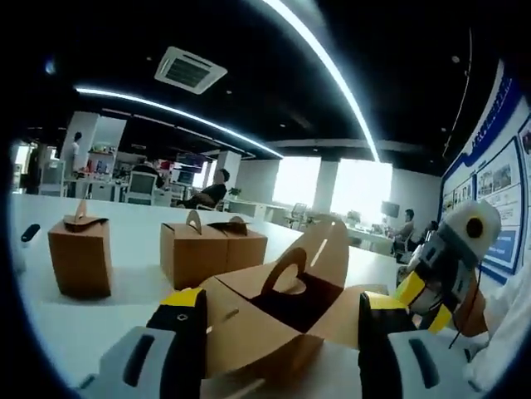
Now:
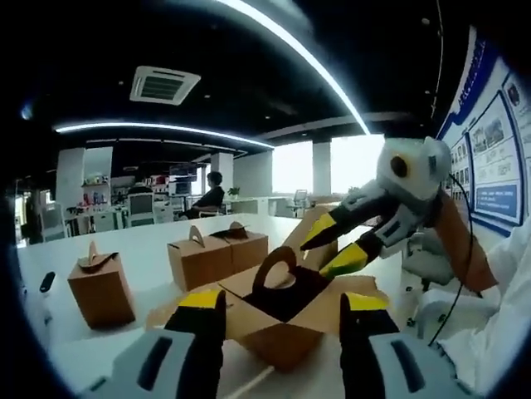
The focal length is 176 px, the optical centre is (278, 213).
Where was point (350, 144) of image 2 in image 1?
[358, 168]
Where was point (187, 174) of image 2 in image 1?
[193, 164]
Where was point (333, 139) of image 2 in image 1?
[342, 160]
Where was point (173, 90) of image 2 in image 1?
[198, 78]
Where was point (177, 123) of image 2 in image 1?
[193, 112]
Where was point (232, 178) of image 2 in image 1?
[236, 178]
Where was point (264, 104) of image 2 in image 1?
[281, 112]
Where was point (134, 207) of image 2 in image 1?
[135, 185]
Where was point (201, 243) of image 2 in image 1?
[198, 230]
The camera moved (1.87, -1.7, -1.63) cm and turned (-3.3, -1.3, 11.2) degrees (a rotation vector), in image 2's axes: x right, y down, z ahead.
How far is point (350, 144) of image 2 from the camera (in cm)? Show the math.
Same point in image 1: (358, 168)
Lens distortion: too large to triangulate
Depth by eye ≈ 407.2 cm
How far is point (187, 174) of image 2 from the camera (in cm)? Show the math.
Same point in image 1: (193, 164)
Lens distortion: too large to triangulate
Depth by eye ≈ 290.2 cm
